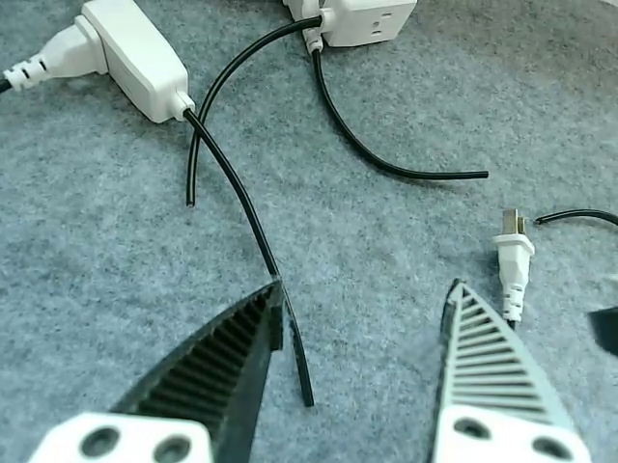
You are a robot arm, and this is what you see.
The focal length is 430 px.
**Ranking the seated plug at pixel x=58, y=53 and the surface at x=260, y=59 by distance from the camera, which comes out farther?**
The surface at x=260, y=59

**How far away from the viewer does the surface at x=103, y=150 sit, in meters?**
0.185 meters

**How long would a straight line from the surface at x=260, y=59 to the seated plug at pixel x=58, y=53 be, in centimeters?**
9.3 centimeters

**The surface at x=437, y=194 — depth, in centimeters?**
22.6 centimeters

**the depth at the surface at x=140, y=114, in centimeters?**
19.5 centimeters

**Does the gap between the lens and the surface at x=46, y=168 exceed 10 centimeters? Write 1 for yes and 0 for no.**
1

